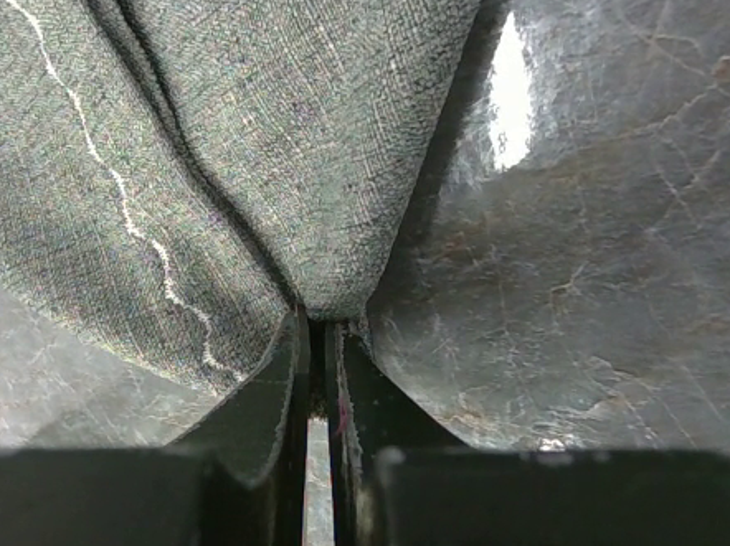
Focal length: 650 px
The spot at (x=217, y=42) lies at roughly 12.9 centimetres from the camera.
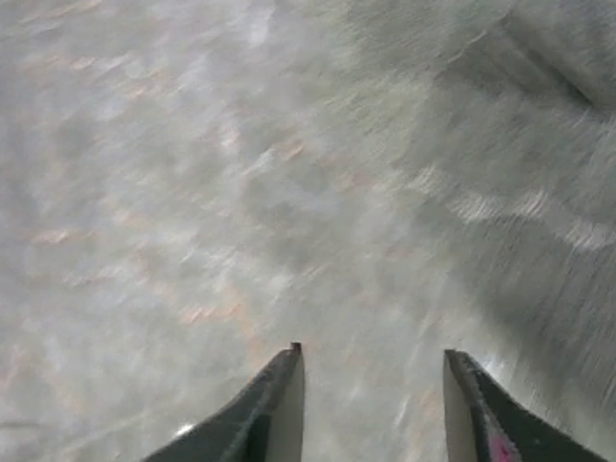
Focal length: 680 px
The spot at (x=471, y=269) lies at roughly 17.9 centimetres from the camera.
